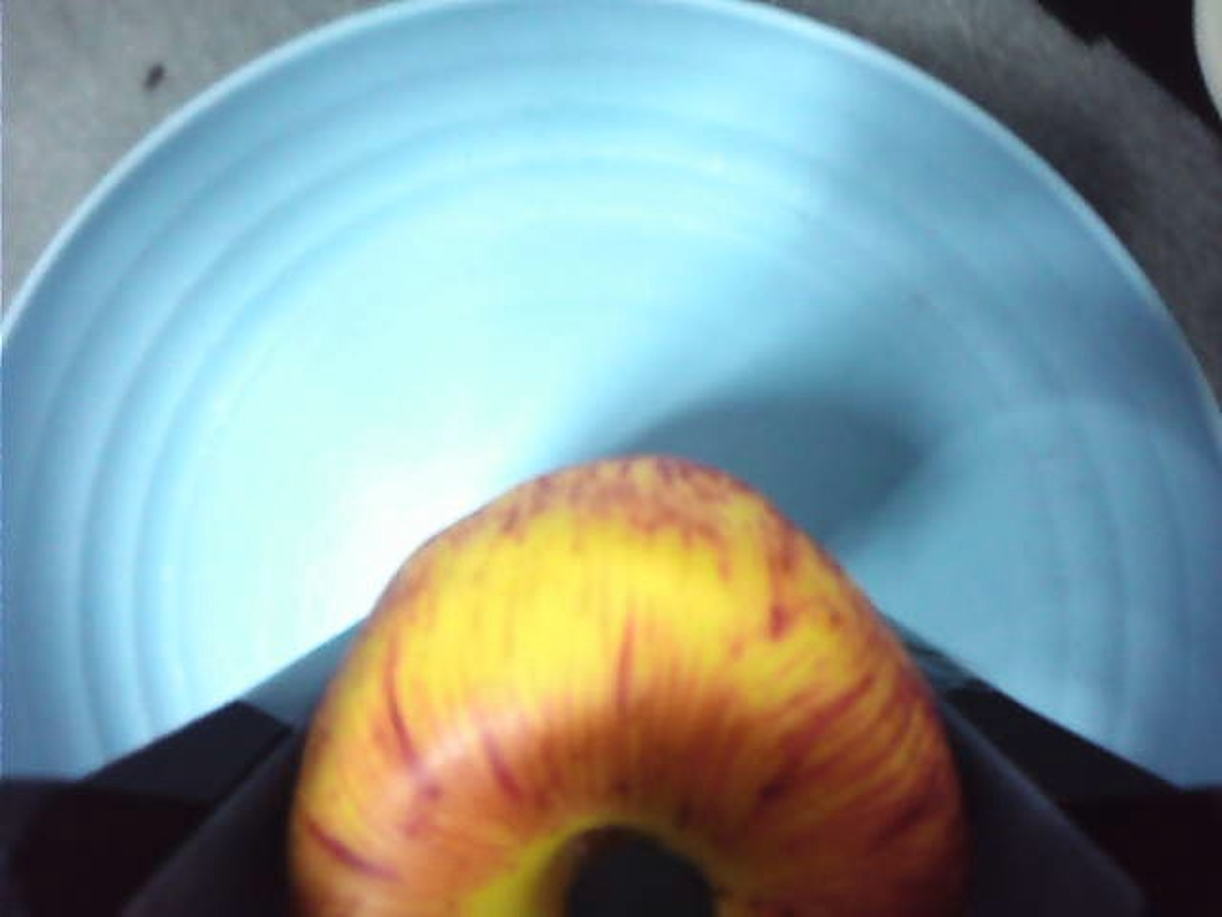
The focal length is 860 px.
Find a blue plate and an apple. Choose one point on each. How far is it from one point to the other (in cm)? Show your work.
Blue plate: pixel (384, 287), depth ≈ 14.7 cm
Apple: pixel (632, 671), depth ≈ 7.2 cm
Offset across the image ≈ 6.3 cm
Depth offset = 14.7 − 7.2 = 7.5 cm
Total distance = √(offset across the image² + depth offset²) = √(6.3² + 7.5²) = 9.8 cm
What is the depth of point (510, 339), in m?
0.146
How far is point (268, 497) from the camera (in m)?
0.152
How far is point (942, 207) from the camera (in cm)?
12.8
